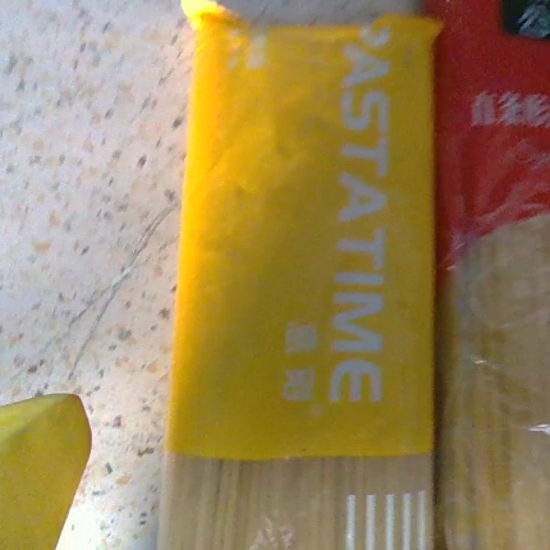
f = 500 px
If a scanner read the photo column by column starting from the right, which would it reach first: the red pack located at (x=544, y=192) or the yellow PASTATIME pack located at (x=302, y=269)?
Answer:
the red pack
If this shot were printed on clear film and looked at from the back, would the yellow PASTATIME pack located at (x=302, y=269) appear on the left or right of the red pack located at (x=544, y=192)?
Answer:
right
